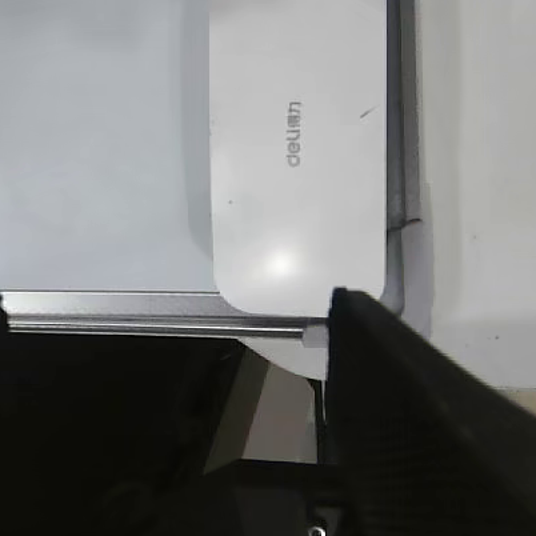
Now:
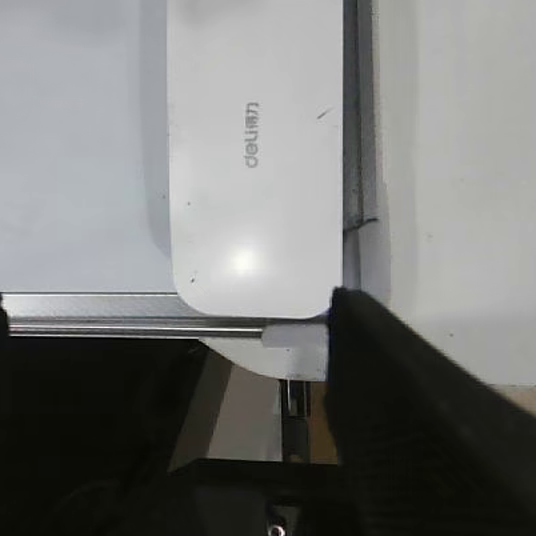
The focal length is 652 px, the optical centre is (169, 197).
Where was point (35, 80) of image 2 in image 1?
[77, 82]
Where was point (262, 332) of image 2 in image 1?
[302, 332]
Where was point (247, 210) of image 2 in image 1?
[288, 209]
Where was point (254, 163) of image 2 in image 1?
[295, 162]
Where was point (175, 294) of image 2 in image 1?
[217, 293]
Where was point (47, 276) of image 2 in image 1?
[87, 275]
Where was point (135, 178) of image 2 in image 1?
[175, 178]
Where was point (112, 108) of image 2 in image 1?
[153, 109]
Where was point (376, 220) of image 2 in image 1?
[419, 221]
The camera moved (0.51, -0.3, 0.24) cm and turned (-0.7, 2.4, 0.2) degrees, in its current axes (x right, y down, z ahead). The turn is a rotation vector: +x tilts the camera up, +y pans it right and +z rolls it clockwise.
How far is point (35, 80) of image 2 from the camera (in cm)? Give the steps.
Same point in image 1: (77, 82)
Lens distortion: small
Corrected for the turn = (77, 82) rotated by (0.7, -2.4, -0.2) degrees = (48, 73)
Parallax in x = 48 − 35 = 13 px
Pixels from centre = 48 − 169 = -121 px
Depth = (focal length × move right − pixels from centre × move ahead) ÷ parallax = (652 × 0.51 − (-121) × 0.24) ÷ 13 = (332.52 − (-29.04)) ÷ 13 = 361.56 ÷ 13 = 27.8 cm
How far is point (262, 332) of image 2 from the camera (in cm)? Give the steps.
Same point in image 1: (302, 332)
Lens distortion: small
Corrected for the turn = (302, 332) rotated by (0.7, -2.4, -0.2) degrees = (274, 322)
Parallax in x = 274 − 262 = 12 px
Pixels from centre = 274 − 169 = 105 px
Depth = (focal length × move right − pixels from centre × move ahead) ÷ parallax = (652 × 0.51 − 105 × 0.24) ÷ 12 = (332.52 − 25.2) ÷ 12 = 307.32 ÷ 12 = 25.6 cm
